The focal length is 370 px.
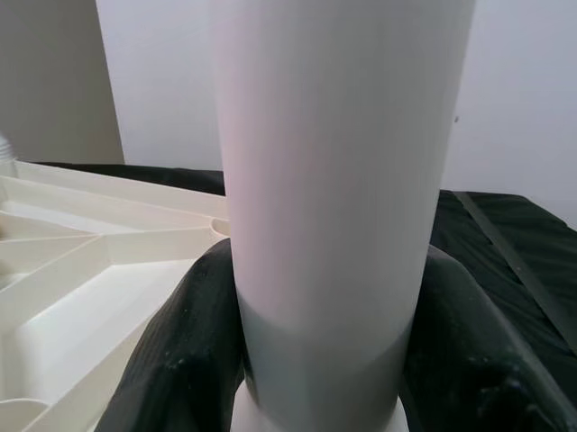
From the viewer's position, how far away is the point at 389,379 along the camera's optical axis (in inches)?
2.61

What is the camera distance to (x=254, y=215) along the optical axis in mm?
56

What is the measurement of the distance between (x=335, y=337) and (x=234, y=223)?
0.025m

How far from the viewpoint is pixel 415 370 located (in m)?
0.065

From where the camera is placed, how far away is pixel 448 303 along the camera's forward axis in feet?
0.197

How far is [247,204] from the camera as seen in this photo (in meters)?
0.057

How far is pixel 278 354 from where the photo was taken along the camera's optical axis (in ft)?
0.206

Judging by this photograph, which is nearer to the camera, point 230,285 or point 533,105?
point 230,285

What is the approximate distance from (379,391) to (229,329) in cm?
3.0

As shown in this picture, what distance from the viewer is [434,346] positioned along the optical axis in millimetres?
60

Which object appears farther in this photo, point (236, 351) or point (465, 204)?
point (465, 204)

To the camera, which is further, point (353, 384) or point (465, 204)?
point (465, 204)

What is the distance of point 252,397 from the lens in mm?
73

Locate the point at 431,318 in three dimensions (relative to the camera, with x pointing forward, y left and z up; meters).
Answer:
(0.061, -0.024, -0.018)

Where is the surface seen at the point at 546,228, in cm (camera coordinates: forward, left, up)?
(42.6, -30.4, -1.8)

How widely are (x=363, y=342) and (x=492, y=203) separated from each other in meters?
0.467

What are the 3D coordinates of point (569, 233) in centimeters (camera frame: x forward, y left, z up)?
(41.8, -32.4, -2.4)

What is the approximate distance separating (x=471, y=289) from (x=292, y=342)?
0.106 feet

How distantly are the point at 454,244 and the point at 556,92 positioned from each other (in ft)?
0.652

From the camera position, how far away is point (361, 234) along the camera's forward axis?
2.09 inches

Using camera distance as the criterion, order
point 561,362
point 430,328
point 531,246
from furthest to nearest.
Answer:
point 531,246, point 561,362, point 430,328

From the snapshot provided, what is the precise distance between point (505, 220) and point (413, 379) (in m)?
0.440

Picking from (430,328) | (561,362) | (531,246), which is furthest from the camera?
(531,246)
